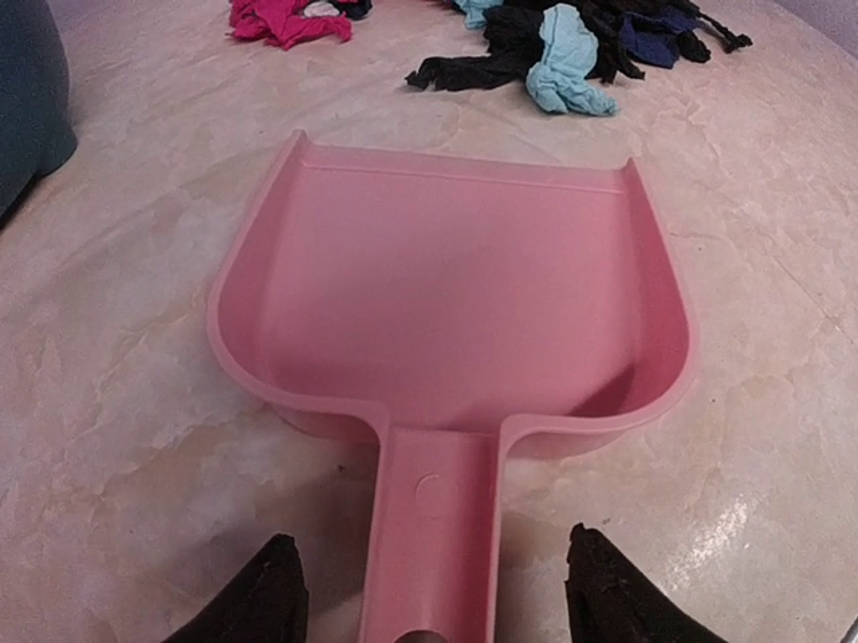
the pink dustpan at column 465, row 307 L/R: right
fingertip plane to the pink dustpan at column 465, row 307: 8 cm
